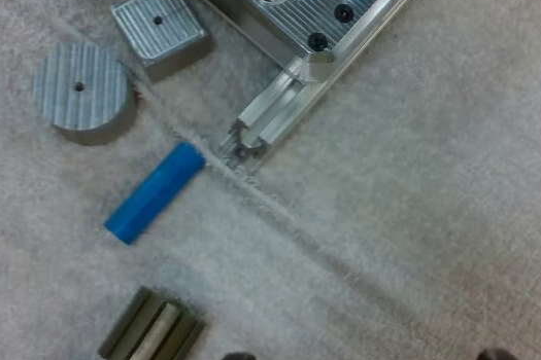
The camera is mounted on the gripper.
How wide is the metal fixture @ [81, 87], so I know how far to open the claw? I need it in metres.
0.048
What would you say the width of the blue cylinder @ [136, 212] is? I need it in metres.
0.018
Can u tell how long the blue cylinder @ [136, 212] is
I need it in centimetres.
6.4
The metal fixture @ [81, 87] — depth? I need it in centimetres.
33.7
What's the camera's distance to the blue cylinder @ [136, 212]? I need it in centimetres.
34.3
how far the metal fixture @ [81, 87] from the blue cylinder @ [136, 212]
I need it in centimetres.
7.2
